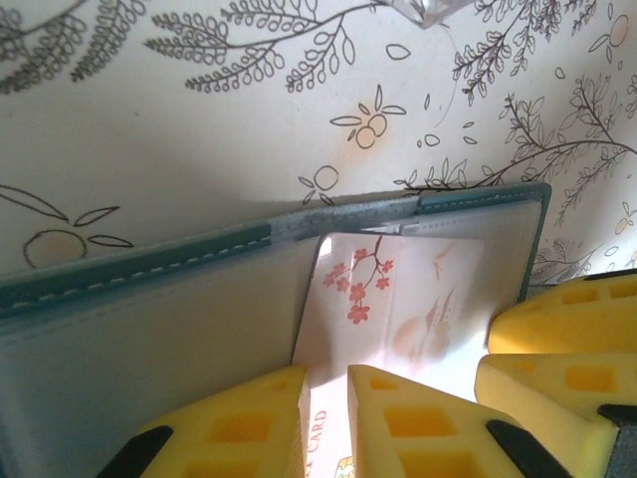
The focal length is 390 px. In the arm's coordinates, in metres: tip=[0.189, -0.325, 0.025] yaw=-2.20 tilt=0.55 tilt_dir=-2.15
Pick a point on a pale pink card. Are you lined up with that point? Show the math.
Pale pink card: pixel (385, 301)
Where the gripper would land: (322, 373)
Error right in the image ≈ 0.019 m
Error up in the image ≈ 0.015 m
Image right, in the arm's axes = (cos(yaw), sin(yaw)) = (cos(-2.20), sin(-2.20)) = (-0.589, -0.808)
Image up, in the arm's axes = (-sin(yaw), cos(yaw)) = (0.808, -0.589)
Move = error right × image right + error up × image up = 0.019 × (-0.589, -0.808) + 0.015 × (0.808, -0.589) = (0.001, -0.024) m
Target = tip + move = (0.189, -0.325) + (0.001, -0.024) = (0.190, -0.349) m
Distance to move = √(0.001² + (-0.024)²) = 0.024 m
Lined up (within 0.02 m)? 0.024 ≥ 0.02, so no
